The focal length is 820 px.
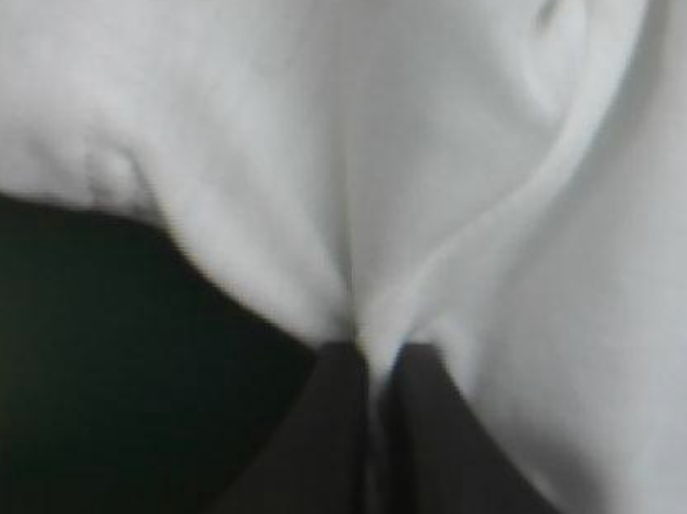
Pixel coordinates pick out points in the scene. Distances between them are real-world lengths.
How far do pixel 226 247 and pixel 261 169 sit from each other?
0.01 m

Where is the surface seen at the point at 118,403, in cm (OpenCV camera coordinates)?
(-3.5, 2.3, 13.2)

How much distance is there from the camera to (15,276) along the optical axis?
0.427ft

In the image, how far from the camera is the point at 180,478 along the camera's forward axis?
0.13 m

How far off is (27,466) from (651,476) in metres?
0.10

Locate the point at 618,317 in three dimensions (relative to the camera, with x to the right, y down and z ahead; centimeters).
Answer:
(4.2, 0.9, 12.7)

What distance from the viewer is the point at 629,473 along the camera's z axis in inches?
5.06

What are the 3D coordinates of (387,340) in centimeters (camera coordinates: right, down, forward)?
(0.6, 1.2, 12.0)

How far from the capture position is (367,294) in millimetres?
124

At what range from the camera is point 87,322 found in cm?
13.1

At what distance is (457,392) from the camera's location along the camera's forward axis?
101 millimetres

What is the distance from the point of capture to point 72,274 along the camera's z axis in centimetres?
13.1

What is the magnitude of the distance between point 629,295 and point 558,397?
1.9cm

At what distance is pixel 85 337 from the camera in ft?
0.43

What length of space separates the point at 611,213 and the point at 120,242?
0.08 metres

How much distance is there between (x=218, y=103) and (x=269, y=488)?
0.06m

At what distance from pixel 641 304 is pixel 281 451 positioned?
67mm

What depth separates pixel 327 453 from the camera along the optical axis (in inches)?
3.47
